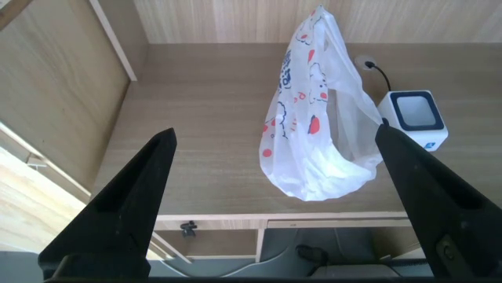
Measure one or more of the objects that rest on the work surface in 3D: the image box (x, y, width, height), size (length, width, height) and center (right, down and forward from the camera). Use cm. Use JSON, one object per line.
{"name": "white plastic bag", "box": [260, 6, 122, 194], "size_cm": [34.0, 20.5, 16.2], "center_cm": [14.0, -6.8, 47.9]}

